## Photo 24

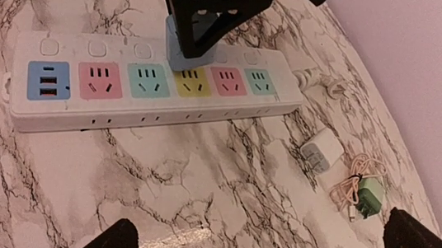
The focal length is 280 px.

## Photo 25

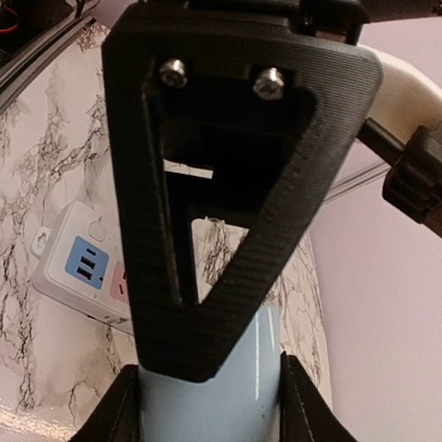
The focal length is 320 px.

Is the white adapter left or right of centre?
left
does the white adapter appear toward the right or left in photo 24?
right
